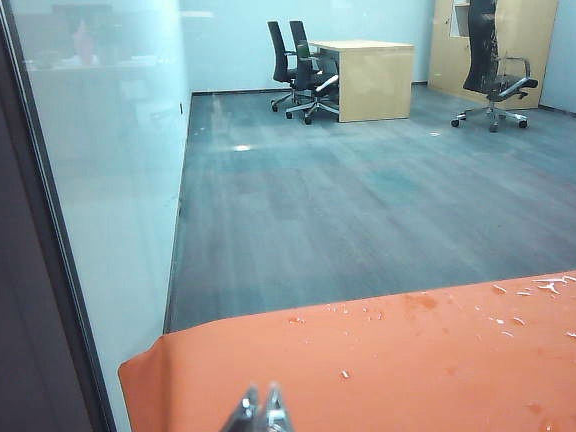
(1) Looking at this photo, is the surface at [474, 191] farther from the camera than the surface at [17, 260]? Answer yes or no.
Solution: yes
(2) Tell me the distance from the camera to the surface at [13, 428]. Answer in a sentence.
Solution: Measured from the camera, the surface at [13, 428] is 0.46 metres away.
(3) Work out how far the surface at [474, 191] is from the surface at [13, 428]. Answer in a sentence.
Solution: The vector from the surface at [474, 191] to the surface at [13, 428] has a length of 2.40 metres.
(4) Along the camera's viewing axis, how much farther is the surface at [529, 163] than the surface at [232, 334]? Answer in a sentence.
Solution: The camera's distance to the surface at [529, 163] is greater than its distance to the surface at [232, 334] by 2.40 metres.
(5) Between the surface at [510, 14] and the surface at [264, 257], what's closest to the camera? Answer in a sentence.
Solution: Between the surface at [510, 14] and the surface at [264, 257], the one more in the foreground is the surface at [264, 257].
